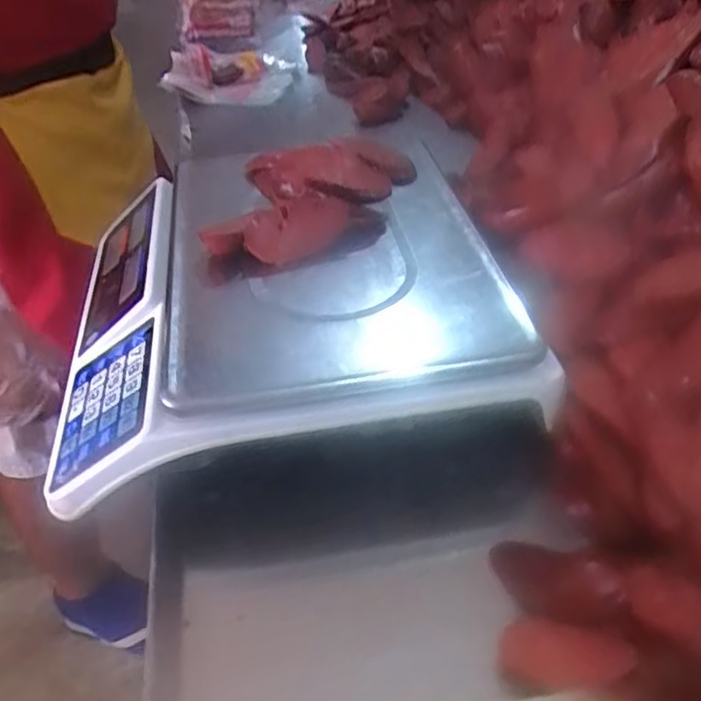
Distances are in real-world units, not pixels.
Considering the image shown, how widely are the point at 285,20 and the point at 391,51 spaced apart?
68.3cm

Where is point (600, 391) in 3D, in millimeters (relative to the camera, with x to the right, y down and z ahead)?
(150, 24, 407)

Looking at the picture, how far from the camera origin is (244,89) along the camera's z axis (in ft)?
3.784

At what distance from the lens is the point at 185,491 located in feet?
1.585

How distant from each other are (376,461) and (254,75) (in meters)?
0.989

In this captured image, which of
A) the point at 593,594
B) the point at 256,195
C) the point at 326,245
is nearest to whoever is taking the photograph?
the point at 593,594

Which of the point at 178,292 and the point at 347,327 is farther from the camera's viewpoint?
the point at 178,292

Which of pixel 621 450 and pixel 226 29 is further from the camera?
pixel 226 29

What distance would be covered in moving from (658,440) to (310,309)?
21.6 cm

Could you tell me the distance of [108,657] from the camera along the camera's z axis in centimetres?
120.8

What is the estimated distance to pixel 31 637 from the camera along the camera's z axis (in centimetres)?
126.9

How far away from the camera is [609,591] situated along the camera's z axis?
0.338 meters

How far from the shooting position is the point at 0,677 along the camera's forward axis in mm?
1250

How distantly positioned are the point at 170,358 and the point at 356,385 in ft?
0.364

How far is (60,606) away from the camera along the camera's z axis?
125.4 centimetres

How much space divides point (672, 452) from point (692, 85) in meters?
0.274

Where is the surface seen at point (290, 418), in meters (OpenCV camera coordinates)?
(-0.035, 0.040, 0.397)

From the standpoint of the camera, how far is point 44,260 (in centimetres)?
78.9

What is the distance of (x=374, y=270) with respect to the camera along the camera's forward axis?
471mm

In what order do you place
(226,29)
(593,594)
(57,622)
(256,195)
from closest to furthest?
(593,594)
(256,195)
(57,622)
(226,29)

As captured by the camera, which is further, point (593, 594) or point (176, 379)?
point (176, 379)

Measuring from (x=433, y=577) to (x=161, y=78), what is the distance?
992mm

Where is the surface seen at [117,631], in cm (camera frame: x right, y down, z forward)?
(-41.4, 49.9, 120.7)
